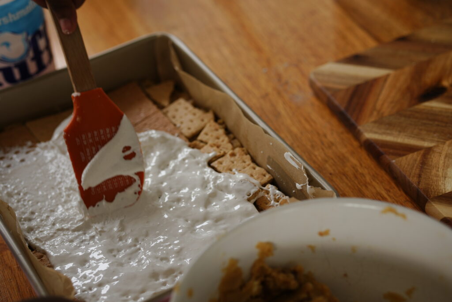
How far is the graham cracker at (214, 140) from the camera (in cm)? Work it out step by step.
Edges: (208, 122), (224, 154)
Real span ≈ 3.3 cm
Span in the image = √((224 - 208)² + (154 - 122)²) = 36 px
Focal length ≈ 1050 px
Distance from the camera = focal length × real span / span in the image = 1050 × 3.3 / 36 = 96.2 cm
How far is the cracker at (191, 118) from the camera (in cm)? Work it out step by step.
Edges: (175, 100), (202, 129)
Real span ≈ 3.7 cm
Span in the image = √((202 - 175)² + (129 - 100)²) = 40 px
Distance from the camera = focal length × real span / span in the image = 1050 × 3.7 / 40 = 97.1 cm
